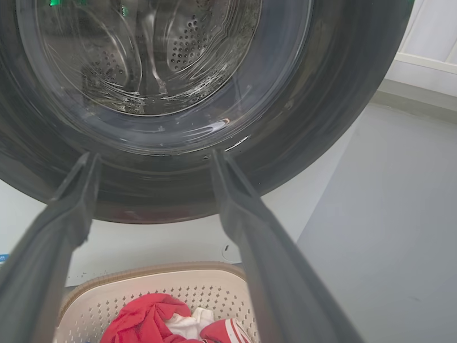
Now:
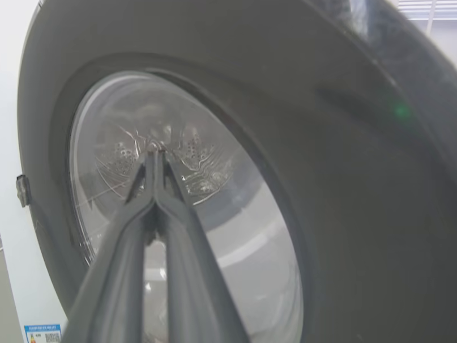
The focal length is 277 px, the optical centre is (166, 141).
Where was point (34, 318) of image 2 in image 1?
out of view
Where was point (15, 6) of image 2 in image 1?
out of view
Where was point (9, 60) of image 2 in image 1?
out of view
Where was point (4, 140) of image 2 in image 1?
out of view
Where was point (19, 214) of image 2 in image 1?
out of view
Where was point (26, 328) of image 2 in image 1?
out of view
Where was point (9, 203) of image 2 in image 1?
out of view
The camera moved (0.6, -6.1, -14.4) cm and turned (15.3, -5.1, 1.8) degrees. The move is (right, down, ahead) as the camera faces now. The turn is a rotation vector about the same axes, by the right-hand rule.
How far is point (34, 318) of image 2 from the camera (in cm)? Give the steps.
Same point in image 1: out of view, so can't triangulate
Depth by eye ≈ 51.7 cm
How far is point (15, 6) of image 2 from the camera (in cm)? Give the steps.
Same point in image 1: out of view, so can't triangulate
Depth by eye ≈ 35.7 cm
